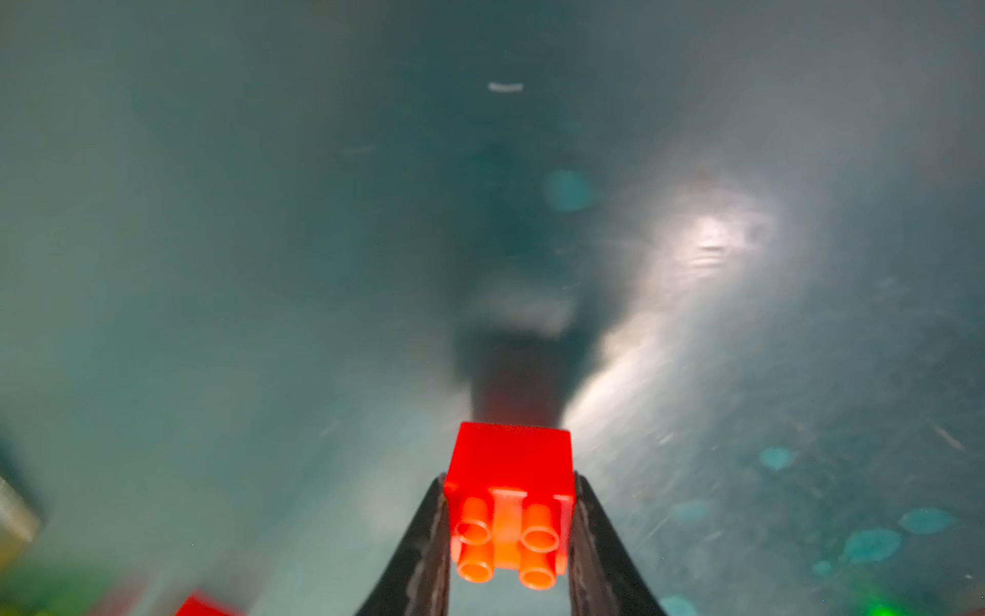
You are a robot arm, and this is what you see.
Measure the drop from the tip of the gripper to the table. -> around 0.020 m
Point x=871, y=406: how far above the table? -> around 0.000 m
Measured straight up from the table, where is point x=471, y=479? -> around 0.029 m
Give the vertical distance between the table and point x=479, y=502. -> around 0.032 m
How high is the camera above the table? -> around 0.083 m
